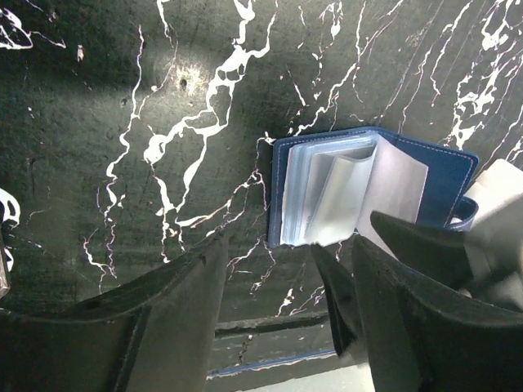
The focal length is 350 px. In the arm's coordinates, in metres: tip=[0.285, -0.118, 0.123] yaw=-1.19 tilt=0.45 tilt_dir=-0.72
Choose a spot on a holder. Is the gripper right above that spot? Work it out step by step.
Holder: at (443, 167)
Spot straight below the gripper: (223, 131)
Error right in the image ≈ 0.151 m
Error up in the image ≈ -0.039 m
Image right, in the arm's axes = (cos(yaw), sin(yaw)) = (cos(-1.19), sin(-1.19)) = (0.372, -0.928)
Image up, in the arm's axes = (-sin(yaw), cos(yaw)) = (0.928, 0.372)
Move = error right × image right + error up × image up = 0.151 × (0.372, -0.928) + (-0.039) × (0.928, 0.372) = (0.020, -0.155) m
New position = tip + move = (0.285, -0.118) + (0.020, -0.155) = (0.305, -0.273) m
Length of the move = √(0.020² + (-0.155)²) = 0.156 m
Lined up (within 0.02 m)? 0.156 ≥ 0.02, so no
